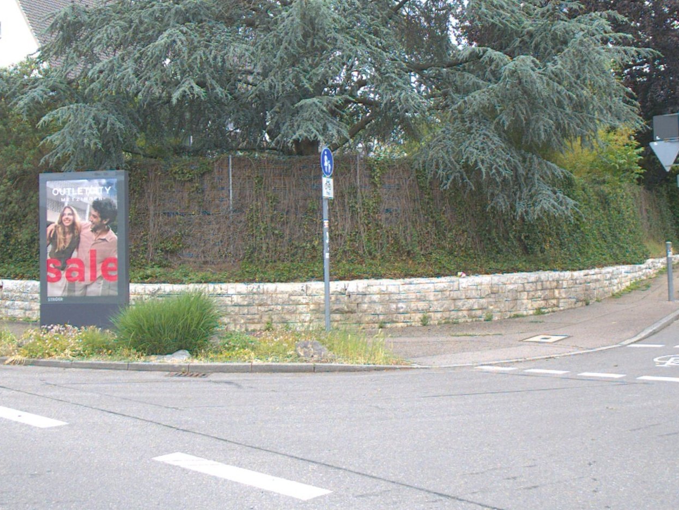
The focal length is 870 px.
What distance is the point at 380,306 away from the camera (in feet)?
53.2

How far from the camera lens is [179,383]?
972 centimetres

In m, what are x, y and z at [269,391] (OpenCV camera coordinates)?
(-0.73, 1.36, 9.14)

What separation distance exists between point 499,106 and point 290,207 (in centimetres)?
440

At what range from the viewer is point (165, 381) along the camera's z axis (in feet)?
32.6

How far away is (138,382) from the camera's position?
32.2 ft

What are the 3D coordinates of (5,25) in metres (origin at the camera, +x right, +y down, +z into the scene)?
(-12.52, -8.18, 31.87)

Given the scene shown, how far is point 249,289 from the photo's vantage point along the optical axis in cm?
1580

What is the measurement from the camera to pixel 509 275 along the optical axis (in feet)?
57.1

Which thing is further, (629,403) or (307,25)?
(307,25)

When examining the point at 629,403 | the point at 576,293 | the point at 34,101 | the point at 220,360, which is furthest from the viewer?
the point at 576,293

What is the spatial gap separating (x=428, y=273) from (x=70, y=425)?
10.4 meters

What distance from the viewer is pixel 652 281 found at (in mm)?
24429

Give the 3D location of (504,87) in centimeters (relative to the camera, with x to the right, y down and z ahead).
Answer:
(311, -300, 1655)

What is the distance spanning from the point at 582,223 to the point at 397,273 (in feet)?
23.5

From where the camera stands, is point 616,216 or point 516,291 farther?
point 616,216

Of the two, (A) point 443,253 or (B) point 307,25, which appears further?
(A) point 443,253

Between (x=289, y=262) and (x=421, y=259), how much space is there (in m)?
2.62

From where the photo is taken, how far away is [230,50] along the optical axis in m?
15.0

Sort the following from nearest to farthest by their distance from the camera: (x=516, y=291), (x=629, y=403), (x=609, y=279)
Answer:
(x=629, y=403) < (x=516, y=291) < (x=609, y=279)

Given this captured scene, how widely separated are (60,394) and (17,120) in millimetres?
9048

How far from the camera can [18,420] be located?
295 inches

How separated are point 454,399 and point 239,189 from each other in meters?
9.27
